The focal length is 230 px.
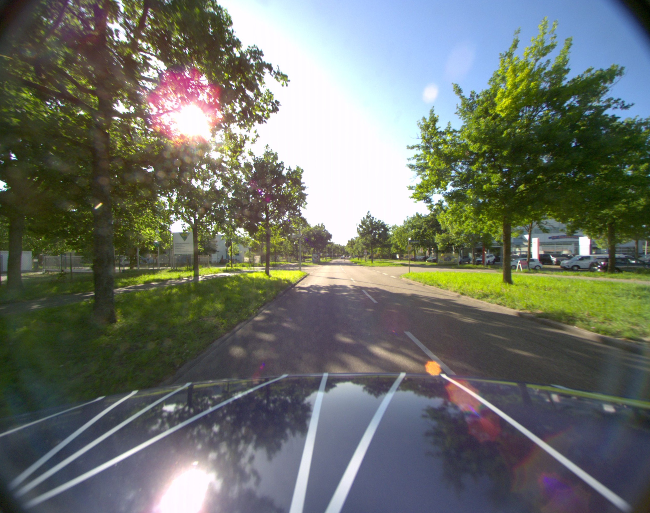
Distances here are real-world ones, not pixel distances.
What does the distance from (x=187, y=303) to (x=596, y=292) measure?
15.3m

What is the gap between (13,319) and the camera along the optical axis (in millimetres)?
5919

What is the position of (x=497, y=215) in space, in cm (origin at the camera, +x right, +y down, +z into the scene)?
(835, -213, 1111)

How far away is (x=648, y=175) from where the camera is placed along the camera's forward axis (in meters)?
13.5

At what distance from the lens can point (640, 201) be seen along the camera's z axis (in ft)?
43.2

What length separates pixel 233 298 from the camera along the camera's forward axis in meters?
8.28

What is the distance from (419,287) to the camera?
12629mm

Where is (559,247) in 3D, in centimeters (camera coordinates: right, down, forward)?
(4159, -211, 4067)

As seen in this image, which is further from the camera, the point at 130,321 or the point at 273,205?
the point at 273,205

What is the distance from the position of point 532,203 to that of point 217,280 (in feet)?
50.9

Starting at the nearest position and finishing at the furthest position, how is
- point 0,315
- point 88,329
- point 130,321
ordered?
point 88,329 < point 130,321 < point 0,315

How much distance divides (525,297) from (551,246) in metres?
47.4

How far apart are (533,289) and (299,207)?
1485cm

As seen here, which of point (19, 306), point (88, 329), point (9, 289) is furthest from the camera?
point (9, 289)

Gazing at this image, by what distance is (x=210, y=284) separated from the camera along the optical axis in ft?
40.7

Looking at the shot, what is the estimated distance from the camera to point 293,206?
1792cm

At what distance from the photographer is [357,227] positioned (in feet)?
158

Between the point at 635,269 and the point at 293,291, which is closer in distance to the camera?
the point at 293,291

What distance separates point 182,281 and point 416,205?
14361mm

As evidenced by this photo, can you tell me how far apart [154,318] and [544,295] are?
13.0 meters

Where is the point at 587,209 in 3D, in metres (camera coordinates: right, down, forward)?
(9.25, -1.77, 8.07)

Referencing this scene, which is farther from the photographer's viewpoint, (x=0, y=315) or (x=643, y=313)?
(x=0, y=315)

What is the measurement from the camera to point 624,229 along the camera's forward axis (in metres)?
15.3
